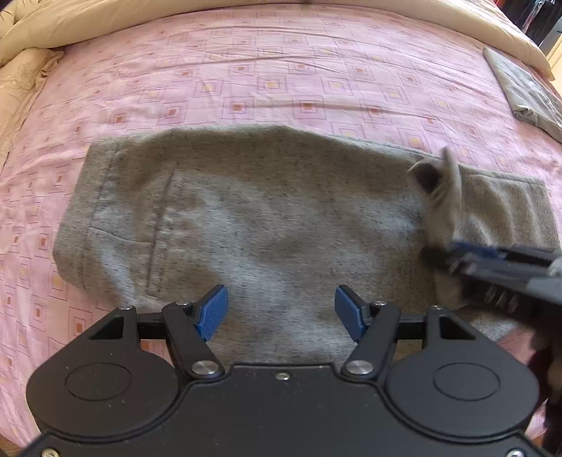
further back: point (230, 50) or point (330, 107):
point (230, 50)
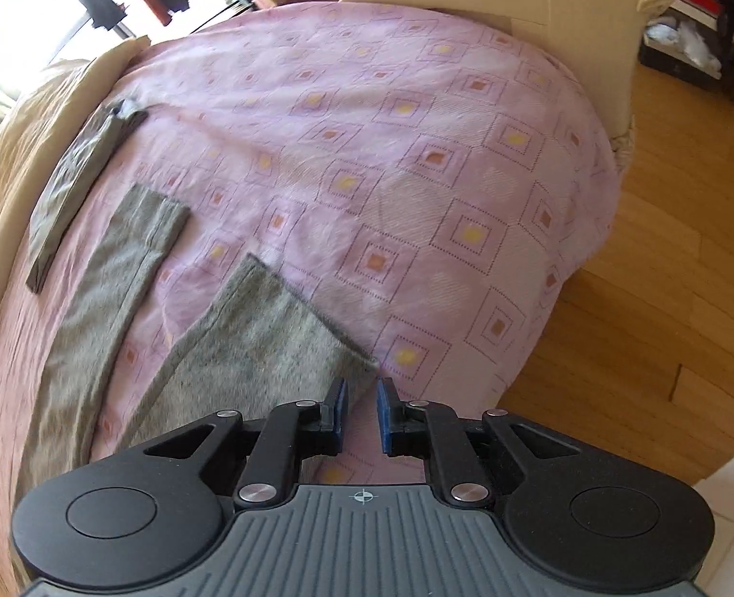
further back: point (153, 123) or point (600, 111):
point (153, 123)
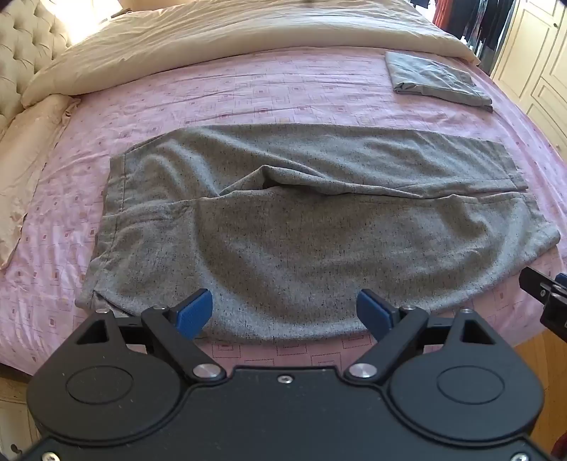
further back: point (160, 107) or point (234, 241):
point (160, 107)
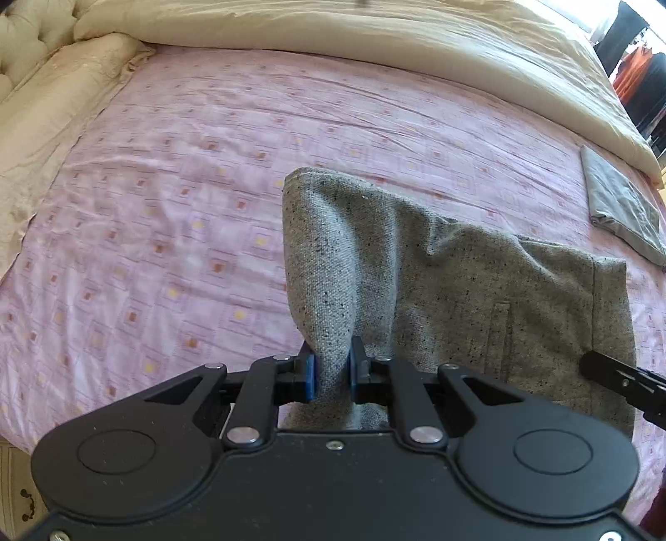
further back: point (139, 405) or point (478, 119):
point (478, 119)
